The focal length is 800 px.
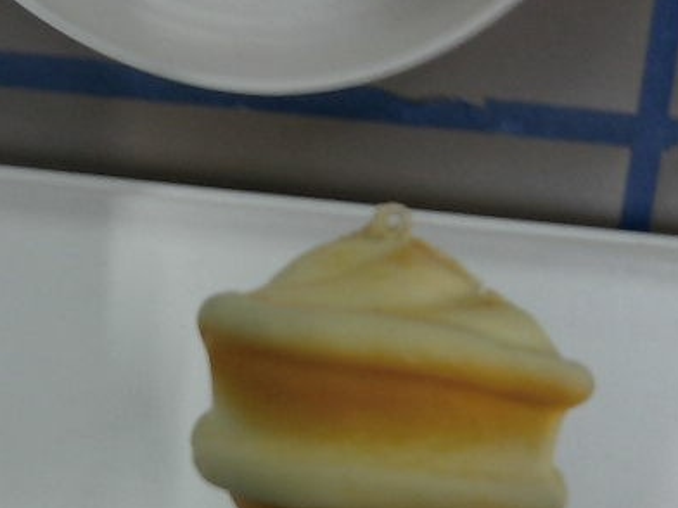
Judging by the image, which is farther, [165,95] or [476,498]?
[165,95]

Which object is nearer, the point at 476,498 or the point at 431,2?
the point at 476,498

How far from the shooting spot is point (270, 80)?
200mm

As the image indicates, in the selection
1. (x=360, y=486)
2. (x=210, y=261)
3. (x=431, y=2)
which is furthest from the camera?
(x=210, y=261)

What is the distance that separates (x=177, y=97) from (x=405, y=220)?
7.4cm

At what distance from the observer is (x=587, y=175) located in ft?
0.804

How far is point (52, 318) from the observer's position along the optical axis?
0.232 m

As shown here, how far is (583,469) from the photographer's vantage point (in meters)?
0.262

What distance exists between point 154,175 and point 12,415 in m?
0.085

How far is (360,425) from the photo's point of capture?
104 millimetres

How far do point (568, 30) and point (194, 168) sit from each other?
11.4cm

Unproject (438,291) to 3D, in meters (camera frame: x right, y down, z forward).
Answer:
(0.014, 0.005, 0.113)

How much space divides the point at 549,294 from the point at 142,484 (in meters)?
0.139

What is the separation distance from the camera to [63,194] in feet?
0.736

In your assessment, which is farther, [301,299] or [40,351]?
[40,351]

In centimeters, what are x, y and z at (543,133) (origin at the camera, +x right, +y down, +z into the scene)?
(6.0, -3.5, 24.1)

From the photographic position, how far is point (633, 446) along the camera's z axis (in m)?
0.262

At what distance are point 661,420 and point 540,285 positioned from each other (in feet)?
0.206

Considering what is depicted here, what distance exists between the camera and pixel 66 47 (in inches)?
8.61

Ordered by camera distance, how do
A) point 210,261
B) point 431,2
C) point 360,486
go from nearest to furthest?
1. point 360,486
2. point 431,2
3. point 210,261

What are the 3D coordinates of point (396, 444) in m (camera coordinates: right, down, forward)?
(0.007, 0.025, 0.104)

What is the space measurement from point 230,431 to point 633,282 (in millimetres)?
176

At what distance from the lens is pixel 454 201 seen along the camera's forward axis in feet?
0.795
